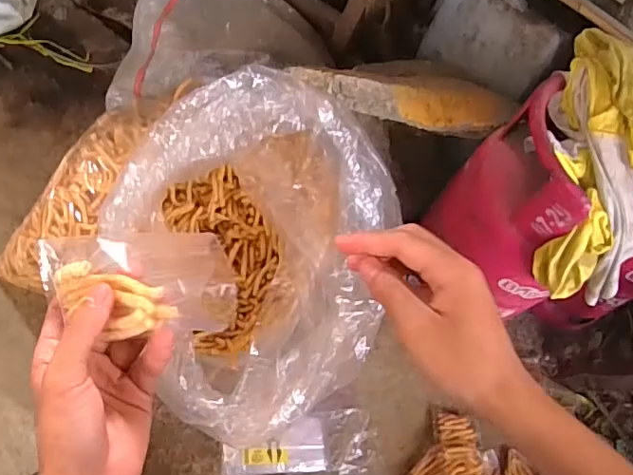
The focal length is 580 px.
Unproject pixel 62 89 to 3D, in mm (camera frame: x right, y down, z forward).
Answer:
(-426, -274, 930)

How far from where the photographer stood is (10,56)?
923 mm

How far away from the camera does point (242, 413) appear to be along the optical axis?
617mm

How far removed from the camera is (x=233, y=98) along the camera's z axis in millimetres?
589

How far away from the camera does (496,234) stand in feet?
2.409

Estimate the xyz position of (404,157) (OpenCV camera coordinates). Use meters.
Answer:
(0.143, -0.129, 0.928)

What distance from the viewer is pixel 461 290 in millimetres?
335

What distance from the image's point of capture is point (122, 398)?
333mm

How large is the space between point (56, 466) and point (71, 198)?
1.444 ft

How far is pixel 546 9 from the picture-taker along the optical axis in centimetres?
100.9

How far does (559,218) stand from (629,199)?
0.375 feet

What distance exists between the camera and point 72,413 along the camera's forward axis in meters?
0.282

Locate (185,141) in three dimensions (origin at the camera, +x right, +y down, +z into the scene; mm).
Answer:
(-127, -97, 566)

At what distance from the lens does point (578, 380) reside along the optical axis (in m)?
0.955
